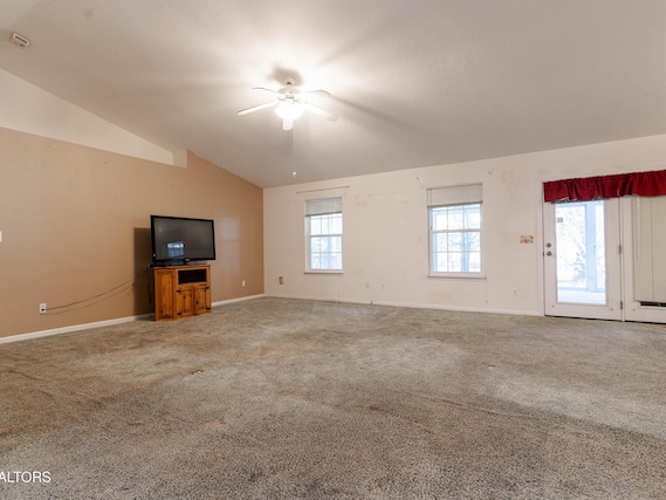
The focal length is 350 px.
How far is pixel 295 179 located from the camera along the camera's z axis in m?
7.15

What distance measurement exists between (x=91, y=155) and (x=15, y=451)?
4.23m

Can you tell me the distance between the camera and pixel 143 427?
1.96m

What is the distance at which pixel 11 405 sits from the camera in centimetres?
224

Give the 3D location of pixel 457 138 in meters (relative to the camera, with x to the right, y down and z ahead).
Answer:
(1.75, -1.58, 5.06)

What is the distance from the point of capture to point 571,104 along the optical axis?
4072 millimetres

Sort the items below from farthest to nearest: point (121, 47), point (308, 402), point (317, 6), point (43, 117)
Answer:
point (43, 117) > point (121, 47) > point (317, 6) > point (308, 402)

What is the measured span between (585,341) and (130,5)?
5561 mm

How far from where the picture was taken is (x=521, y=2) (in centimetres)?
278

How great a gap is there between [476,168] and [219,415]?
17.0 feet

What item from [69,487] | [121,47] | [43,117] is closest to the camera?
[69,487]

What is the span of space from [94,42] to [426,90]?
3.57 m

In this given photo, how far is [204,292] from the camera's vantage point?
18.4ft

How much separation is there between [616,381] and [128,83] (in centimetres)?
574

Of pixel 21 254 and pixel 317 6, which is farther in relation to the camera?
pixel 21 254

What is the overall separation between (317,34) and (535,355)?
3.58m

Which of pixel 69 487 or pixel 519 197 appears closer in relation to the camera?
pixel 69 487

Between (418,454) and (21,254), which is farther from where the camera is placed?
(21,254)

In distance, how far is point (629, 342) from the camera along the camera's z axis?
3.80 meters

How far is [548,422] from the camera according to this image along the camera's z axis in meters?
2.07

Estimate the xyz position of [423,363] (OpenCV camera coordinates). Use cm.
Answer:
(79, 100, 312)

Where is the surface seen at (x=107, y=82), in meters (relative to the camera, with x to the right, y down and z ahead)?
(-2.79, -2.06, 4.23)

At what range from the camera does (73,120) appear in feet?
15.7
